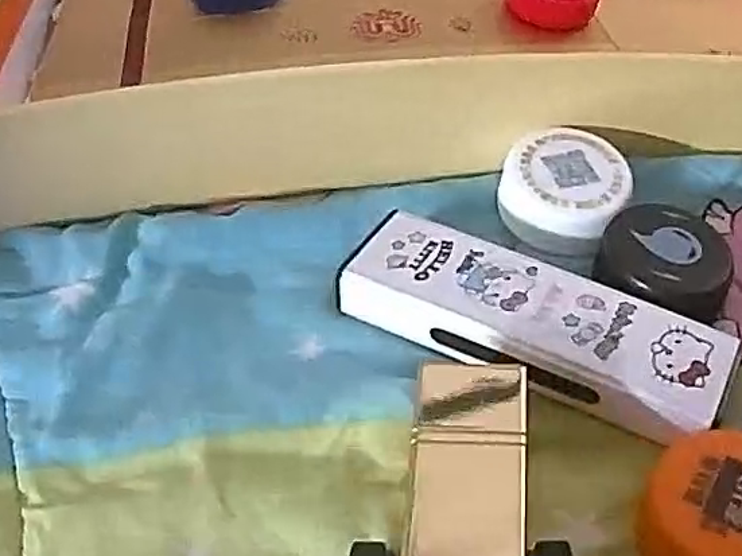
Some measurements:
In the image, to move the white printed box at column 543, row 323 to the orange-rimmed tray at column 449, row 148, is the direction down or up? Up
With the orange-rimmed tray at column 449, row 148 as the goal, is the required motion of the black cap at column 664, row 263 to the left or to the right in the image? Left
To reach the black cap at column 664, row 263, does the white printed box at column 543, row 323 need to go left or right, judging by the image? Right
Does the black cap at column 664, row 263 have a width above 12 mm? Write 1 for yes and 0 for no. 1
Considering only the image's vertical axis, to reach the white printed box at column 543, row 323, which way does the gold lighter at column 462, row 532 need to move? Up
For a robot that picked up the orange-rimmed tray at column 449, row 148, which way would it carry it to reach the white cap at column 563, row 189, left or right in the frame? Right
